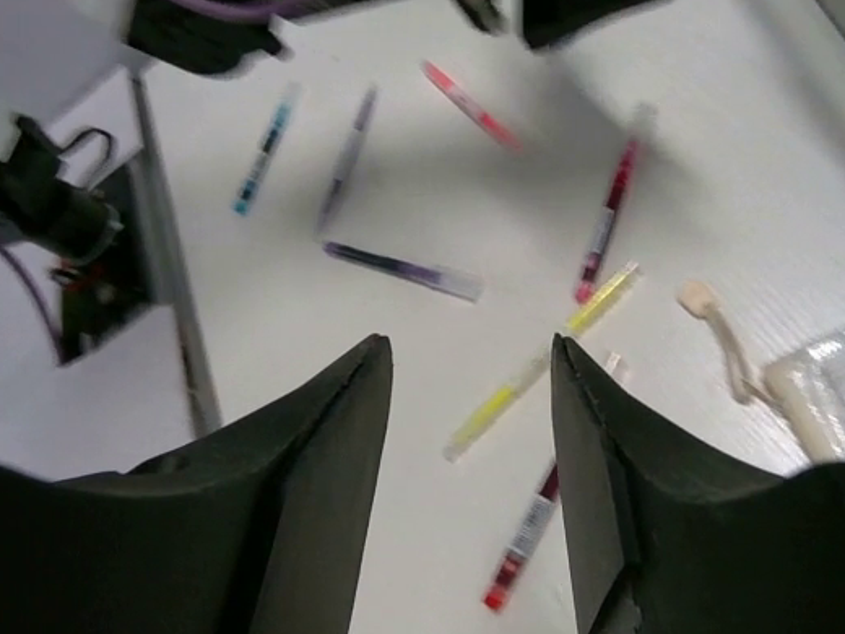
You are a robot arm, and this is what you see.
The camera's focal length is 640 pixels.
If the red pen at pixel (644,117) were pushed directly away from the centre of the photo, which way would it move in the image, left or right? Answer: Right.
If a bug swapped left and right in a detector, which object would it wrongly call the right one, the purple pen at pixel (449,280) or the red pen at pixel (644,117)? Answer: The purple pen.
